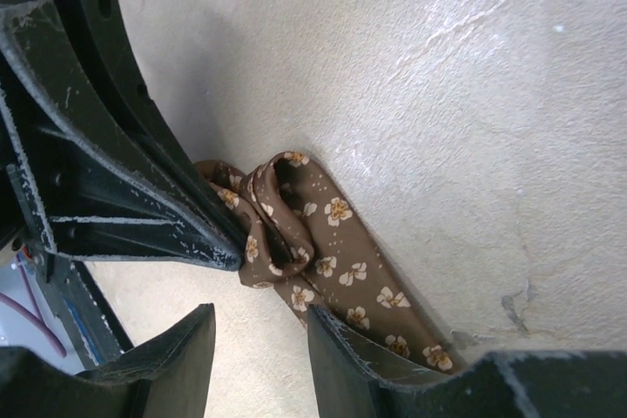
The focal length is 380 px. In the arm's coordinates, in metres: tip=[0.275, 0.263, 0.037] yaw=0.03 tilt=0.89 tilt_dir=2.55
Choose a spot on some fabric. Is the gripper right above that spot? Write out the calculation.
Fabric: at (315, 259)
Spot straight below the gripper: (294, 288)
Error right in the picture ≈ 0.009 m
Error up in the picture ≈ 0.016 m
Picture right, in the arm's axes = (cos(yaw), sin(yaw)) = (cos(0.03), sin(0.03)) = (1.000, 0.030)
Picture up, in the arm's axes = (-sin(yaw), cos(yaw)) = (-0.030, 1.000)
Move = error right × picture right + error up × picture up = 0.009 × (1.000, 0.030) + 0.016 × (-0.030, 1.000) = (0.009, 0.016) m
Target = tip + move = (0.275, 0.263) + (0.009, 0.016) = (0.284, 0.279) m
Length of the move = √(0.009² + 0.016²) = 0.018 m
Lined up (within 0.02 m)? 0.018 < 0.02, so yes
